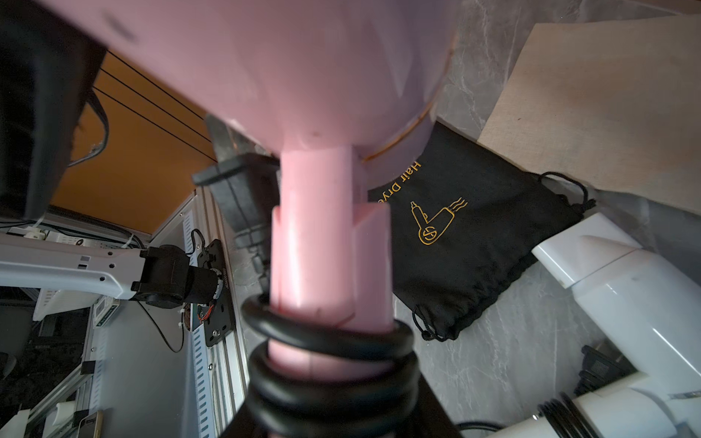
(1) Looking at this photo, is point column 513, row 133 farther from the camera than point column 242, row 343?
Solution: nope
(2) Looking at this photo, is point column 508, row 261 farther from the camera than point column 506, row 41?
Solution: nope
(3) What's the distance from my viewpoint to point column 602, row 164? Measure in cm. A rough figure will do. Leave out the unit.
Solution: 27
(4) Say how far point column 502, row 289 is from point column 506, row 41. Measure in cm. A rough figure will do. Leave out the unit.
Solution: 34
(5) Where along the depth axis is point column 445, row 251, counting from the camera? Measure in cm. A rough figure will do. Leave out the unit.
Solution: 31
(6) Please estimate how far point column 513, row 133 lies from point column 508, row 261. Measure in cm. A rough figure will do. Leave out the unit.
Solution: 17
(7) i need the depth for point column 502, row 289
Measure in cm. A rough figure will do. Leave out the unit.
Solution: 28
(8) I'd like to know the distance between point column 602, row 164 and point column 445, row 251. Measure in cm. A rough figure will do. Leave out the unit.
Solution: 18
